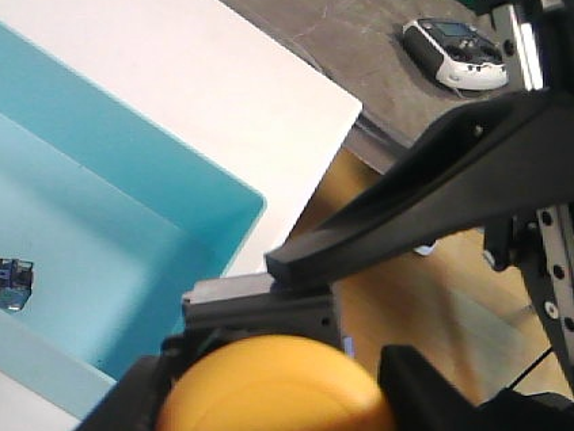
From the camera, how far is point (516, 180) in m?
0.151

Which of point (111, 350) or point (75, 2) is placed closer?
point (111, 350)

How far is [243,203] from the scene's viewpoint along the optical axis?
641mm

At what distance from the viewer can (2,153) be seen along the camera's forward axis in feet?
2.102

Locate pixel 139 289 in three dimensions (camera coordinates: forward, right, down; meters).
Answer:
(0.626, -0.139, 0.069)

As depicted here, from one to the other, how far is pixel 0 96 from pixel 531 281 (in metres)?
0.600

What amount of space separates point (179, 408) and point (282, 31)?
2.997 ft

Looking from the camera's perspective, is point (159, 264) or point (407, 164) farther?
point (159, 264)

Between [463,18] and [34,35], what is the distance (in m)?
0.827

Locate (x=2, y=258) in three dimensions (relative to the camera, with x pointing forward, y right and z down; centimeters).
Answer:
(54.1, -22.9, 3.4)

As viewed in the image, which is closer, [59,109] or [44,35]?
[59,109]

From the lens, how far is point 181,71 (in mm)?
825

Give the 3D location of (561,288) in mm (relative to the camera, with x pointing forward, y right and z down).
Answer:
(182, 75, 20)

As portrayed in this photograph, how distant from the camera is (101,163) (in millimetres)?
674

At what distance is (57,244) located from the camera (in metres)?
0.614

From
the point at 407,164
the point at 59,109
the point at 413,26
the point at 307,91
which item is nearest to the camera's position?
the point at 407,164

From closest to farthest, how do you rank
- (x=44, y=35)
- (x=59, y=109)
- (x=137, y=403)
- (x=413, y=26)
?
1. (x=137, y=403)
2. (x=59, y=109)
3. (x=44, y=35)
4. (x=413, y=26)

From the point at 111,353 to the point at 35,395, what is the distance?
6.9 centimetres

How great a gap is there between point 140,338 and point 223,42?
0.453 meters

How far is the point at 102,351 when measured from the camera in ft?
1.890

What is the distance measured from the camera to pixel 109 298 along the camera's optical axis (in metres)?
0.607

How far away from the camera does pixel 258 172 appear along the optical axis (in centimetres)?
78.4

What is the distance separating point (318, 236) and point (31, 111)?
1.887 feet
